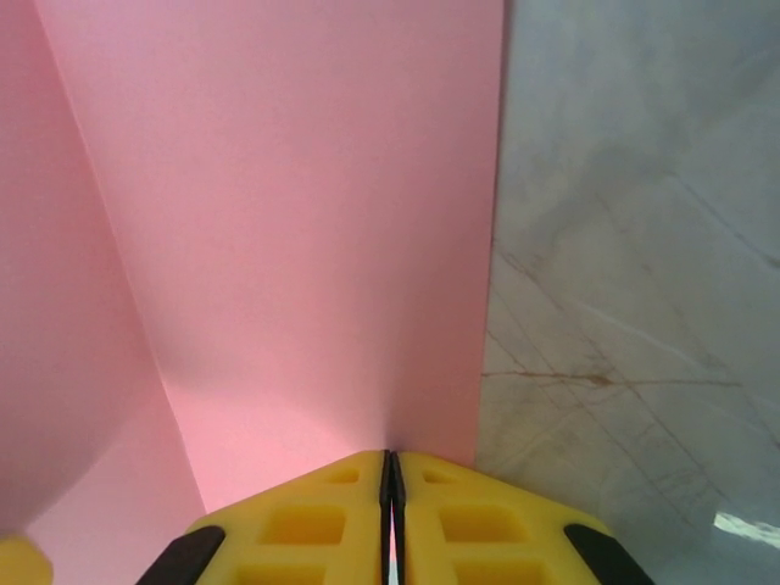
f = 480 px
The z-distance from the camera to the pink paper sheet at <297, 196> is 3 inches.
